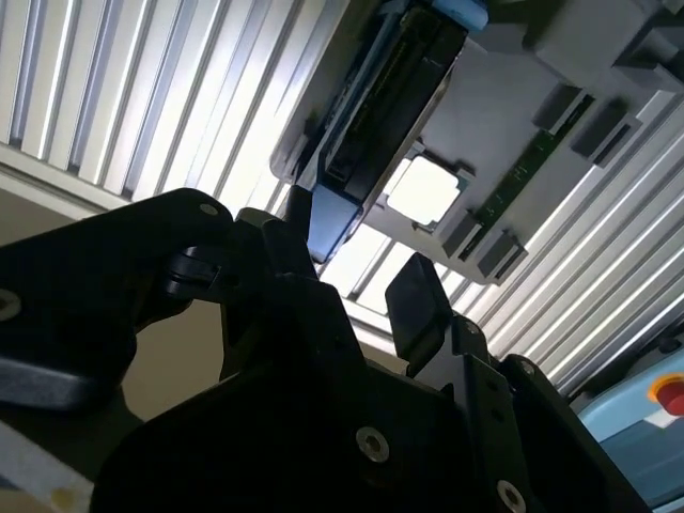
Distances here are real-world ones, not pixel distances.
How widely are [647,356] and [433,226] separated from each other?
257 mm

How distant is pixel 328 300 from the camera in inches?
3.56

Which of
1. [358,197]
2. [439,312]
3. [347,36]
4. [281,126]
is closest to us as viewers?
[439,312]

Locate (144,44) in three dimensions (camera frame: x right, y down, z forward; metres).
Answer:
(-0.127, -0.136, 0.270)

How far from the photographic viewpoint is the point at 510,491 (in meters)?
0.066

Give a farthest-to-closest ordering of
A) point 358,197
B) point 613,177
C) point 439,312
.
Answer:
point 613,177 → point 358,197 → point 439,312

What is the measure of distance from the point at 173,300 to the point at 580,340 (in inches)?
16.11

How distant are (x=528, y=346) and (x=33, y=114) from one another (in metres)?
0.446

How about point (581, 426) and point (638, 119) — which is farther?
point (638, 119)

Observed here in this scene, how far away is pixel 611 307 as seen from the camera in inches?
14.90

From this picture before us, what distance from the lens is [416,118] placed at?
147mm

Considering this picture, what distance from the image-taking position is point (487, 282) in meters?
0.351

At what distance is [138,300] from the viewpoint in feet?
0.262

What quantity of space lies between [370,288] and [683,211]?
0.257 meters

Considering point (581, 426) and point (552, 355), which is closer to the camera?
point (581, 426)

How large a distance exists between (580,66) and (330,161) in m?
0.096

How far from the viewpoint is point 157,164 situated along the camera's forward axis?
1.012ft

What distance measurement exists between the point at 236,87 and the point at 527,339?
331mm

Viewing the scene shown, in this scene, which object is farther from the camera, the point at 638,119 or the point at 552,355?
the point at 552,355

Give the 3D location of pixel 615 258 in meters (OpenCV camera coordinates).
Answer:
(0.232, 0.002, 0.354)

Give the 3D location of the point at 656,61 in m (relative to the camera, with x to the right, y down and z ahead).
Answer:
(0.198, -0.122, 0.263)

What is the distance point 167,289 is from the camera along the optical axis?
0.094 metres

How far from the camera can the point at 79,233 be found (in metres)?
0.081
